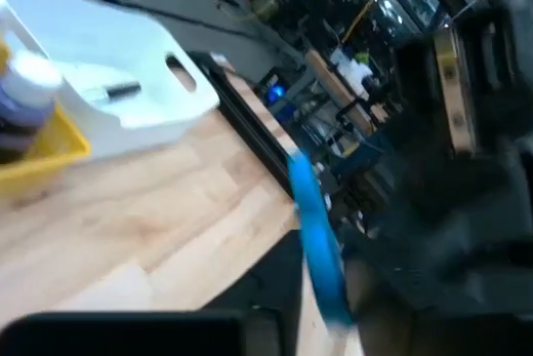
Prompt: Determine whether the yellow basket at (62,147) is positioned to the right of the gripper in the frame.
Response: No.

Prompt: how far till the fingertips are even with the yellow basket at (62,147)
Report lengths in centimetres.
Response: 15.6 cm.

